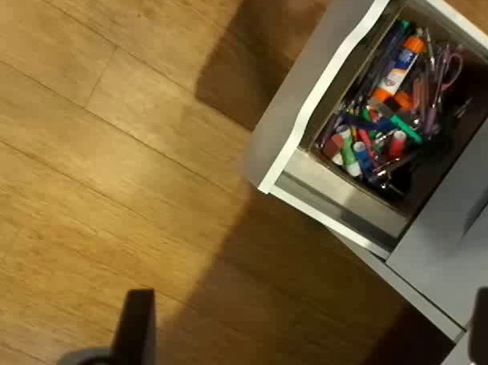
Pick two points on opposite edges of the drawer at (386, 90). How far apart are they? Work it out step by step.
Actual span ~ 32.6 cm
Opposite edges: (305, 213), (445, 3)
Apparent span = sqrt((445 - 305)**2 + (213 - 3)**2) = 252 px
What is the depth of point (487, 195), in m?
0.734
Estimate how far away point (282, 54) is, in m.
1.191
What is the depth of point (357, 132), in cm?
85.5
